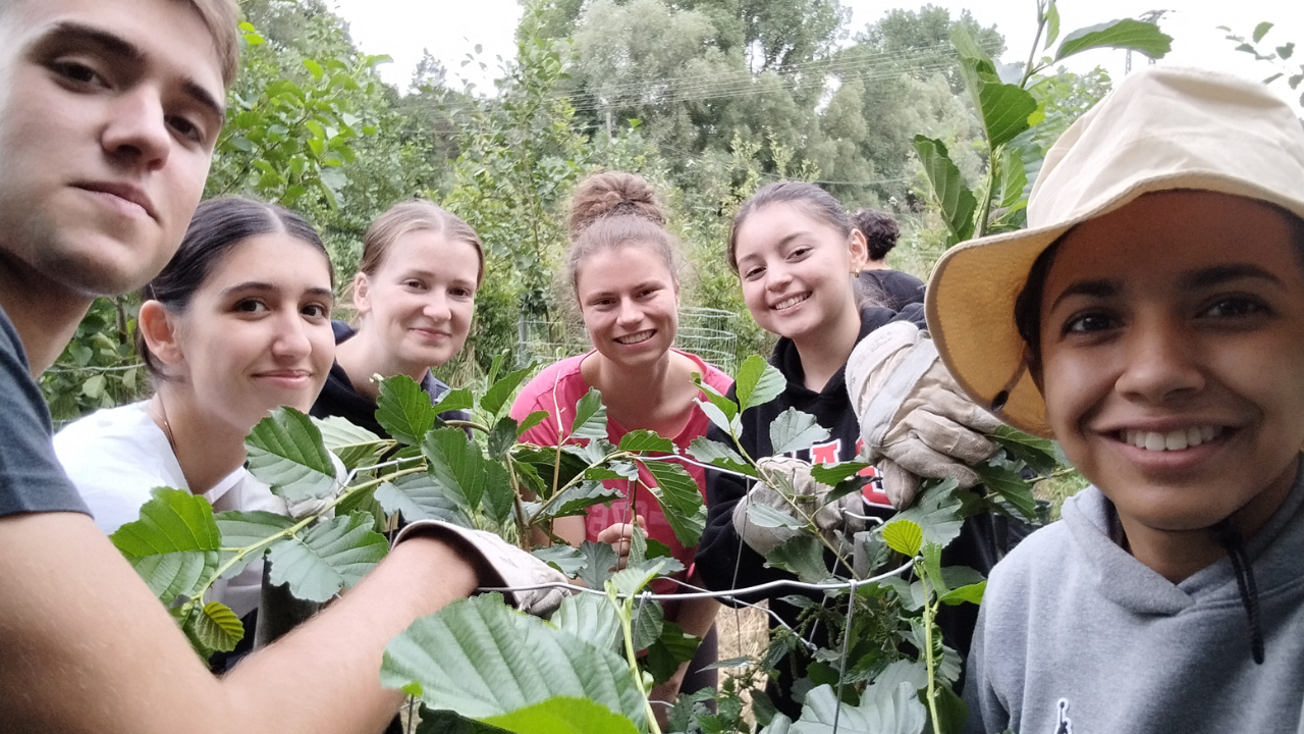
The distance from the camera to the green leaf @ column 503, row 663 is 43.3 cm.
